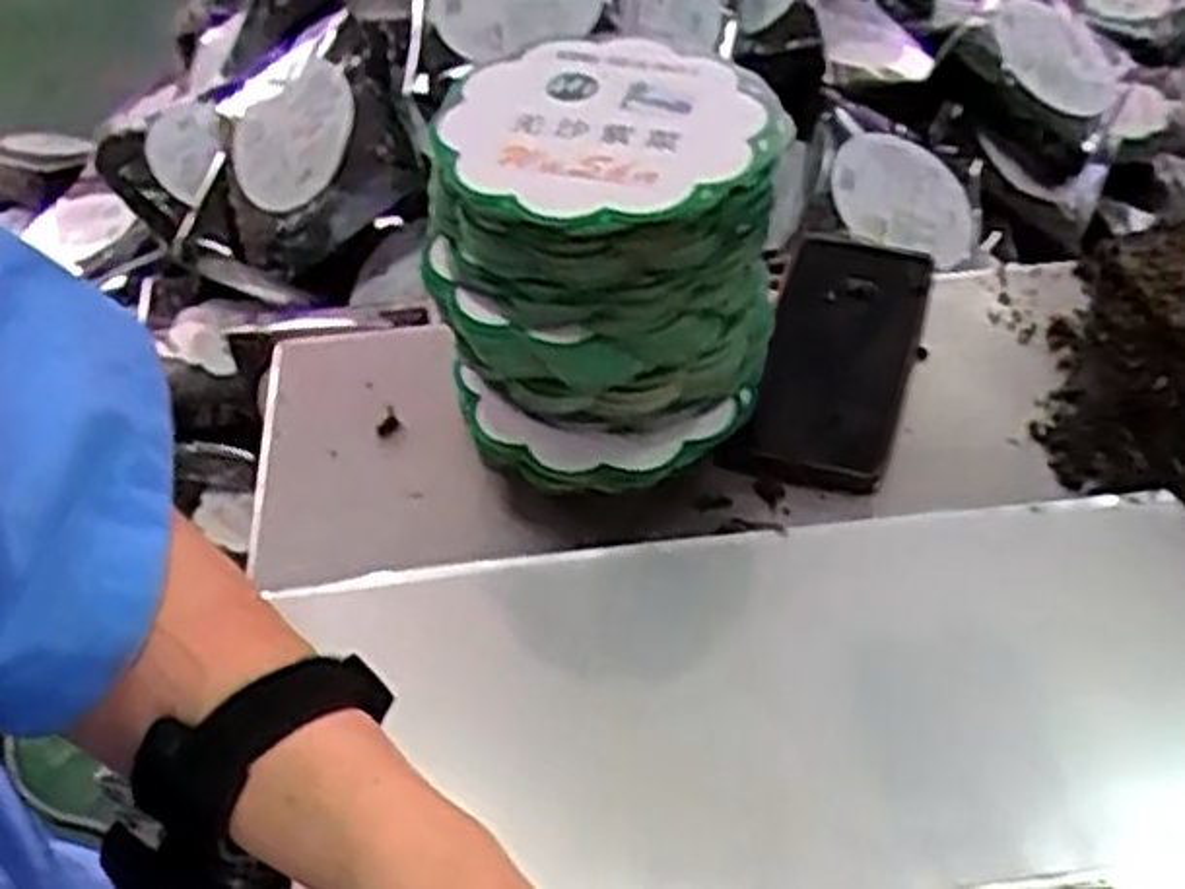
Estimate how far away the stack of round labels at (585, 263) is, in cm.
54.4
